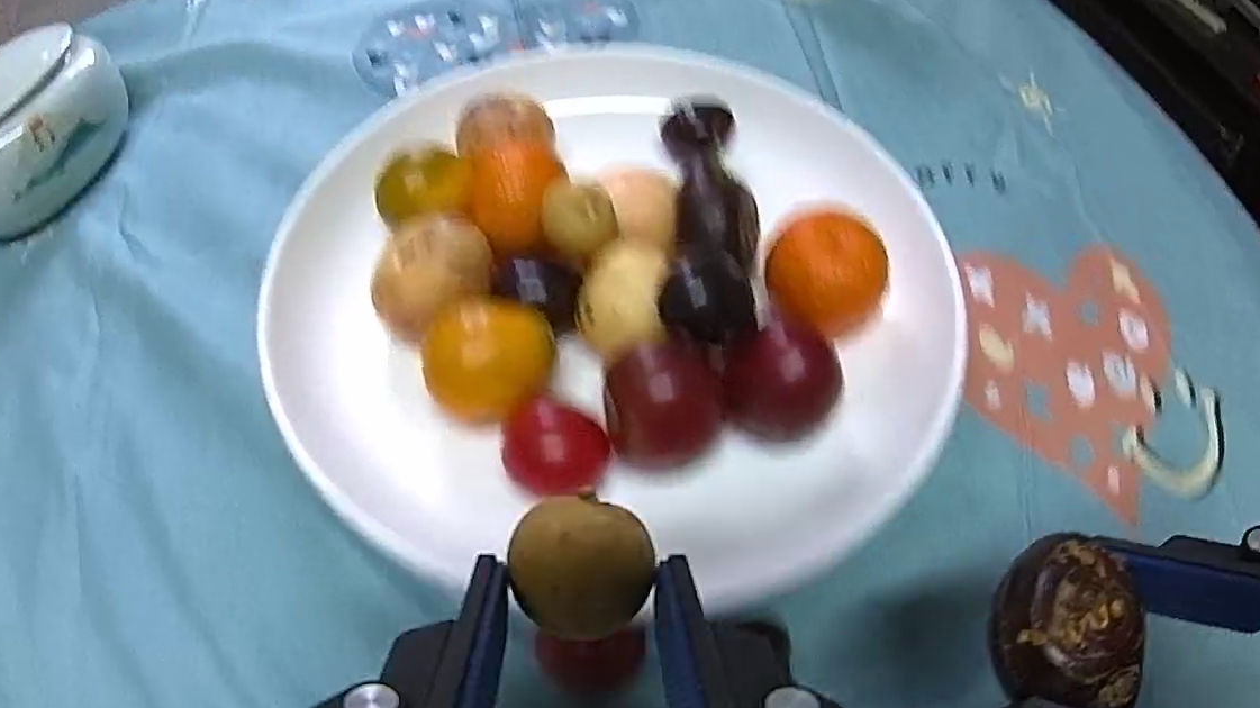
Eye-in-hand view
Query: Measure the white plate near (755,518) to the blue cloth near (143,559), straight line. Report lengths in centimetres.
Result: 21.4 cm
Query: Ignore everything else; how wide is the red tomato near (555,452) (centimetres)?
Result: 3.2 cm
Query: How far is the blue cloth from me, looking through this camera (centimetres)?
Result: 21.1 cm
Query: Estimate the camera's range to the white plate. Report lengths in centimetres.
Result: 20.8 cm
